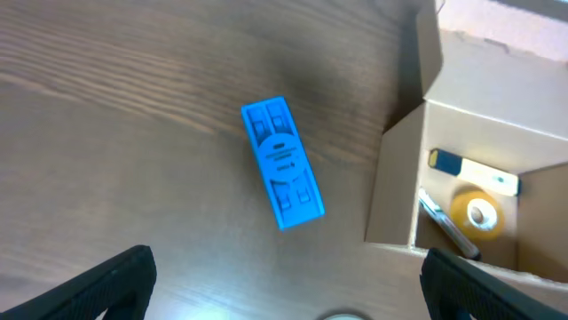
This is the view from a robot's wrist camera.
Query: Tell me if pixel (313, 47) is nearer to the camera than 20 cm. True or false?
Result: False.
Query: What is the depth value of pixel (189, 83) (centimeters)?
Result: About 34.4 cm.
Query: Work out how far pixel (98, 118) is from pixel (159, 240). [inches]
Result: About 6.0 in.
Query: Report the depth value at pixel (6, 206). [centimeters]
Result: About 28.8 cm.
